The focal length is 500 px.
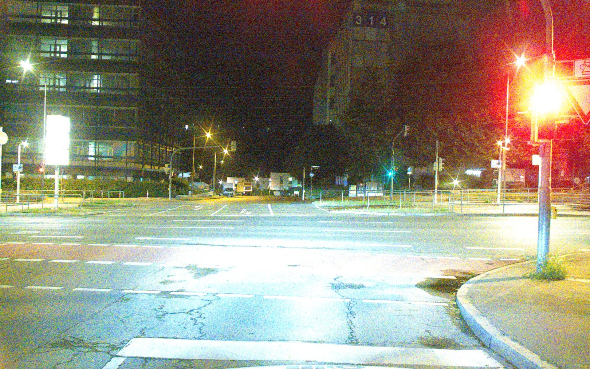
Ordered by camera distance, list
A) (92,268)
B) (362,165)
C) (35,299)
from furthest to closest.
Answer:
(362,165) → (92,268) → (35,299)

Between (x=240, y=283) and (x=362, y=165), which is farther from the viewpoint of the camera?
(x=362, y=165)

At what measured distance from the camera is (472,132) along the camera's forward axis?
5086cm

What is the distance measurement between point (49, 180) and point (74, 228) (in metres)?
41.2

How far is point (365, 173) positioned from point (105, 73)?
1294 inches

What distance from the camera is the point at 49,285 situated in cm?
730

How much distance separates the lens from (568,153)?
61.5 meters

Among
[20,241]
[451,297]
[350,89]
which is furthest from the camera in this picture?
[350,89]

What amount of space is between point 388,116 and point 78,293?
5210cm

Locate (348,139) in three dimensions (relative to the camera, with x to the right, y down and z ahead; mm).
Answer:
(5213, -4299, 53584)

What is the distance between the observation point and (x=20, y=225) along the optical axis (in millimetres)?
18306

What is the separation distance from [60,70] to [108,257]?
185ft

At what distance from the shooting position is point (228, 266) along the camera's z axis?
931 centimetres

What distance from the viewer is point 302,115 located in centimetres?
3087

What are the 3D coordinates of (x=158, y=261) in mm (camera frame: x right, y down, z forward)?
(-2783, 1497, 9742)

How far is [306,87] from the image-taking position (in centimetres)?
2741

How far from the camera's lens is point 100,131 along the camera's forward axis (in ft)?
193

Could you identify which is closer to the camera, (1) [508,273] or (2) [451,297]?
(2) [451,297]

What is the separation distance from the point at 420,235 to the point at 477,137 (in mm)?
38270

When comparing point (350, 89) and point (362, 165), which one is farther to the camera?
point (350, 89)

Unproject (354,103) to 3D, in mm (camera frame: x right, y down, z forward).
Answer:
(5777, -7898, 52901)

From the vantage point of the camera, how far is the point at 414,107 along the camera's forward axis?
54.5 meters

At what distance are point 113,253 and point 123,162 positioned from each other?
169 feet
